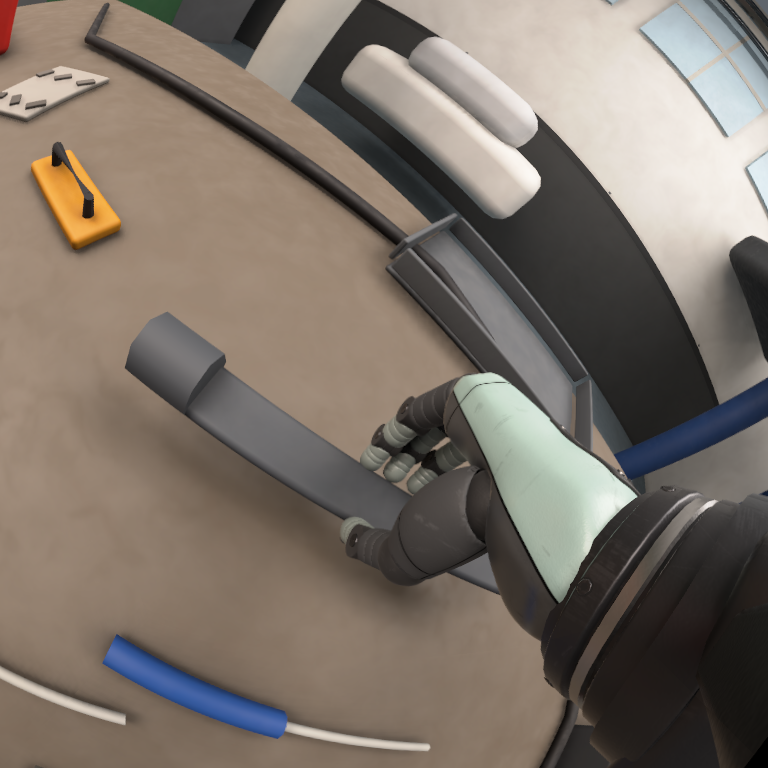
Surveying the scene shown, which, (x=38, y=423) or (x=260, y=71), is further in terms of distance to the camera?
(x=260, y=71)

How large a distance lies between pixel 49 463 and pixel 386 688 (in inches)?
10.93

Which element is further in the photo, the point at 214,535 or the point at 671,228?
the point at 671,228

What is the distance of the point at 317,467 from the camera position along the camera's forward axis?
0.590 ft

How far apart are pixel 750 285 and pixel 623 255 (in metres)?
1.278

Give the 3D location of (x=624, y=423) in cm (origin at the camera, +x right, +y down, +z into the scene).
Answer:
(290.3, 47.7, 350.4)

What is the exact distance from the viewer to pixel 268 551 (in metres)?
0.202

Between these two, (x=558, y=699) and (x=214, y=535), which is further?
(x=558, y=699)

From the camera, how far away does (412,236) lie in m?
0.405

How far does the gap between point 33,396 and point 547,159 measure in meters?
3.497

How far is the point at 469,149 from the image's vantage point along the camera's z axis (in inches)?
69.33

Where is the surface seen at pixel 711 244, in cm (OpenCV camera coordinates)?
(305.0, -129.9, 203.7)

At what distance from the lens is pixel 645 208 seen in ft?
7.358

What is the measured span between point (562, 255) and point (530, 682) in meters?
3.436

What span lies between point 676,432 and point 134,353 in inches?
116.48

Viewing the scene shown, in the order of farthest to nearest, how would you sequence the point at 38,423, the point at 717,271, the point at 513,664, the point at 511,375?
the point at 717,271 > the point at 511,375 > the point at 513,664 > the point at 38,423

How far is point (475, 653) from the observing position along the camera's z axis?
0.249 m

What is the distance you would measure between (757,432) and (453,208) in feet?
14.062

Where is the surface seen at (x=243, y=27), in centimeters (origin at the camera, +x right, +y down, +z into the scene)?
(-178.2, -452.1, 248.6)

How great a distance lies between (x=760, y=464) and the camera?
6.710ft

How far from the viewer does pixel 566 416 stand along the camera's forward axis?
55.1 centimetres

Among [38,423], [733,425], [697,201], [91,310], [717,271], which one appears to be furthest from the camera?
[717,271]

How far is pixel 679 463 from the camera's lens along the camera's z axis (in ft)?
10.241
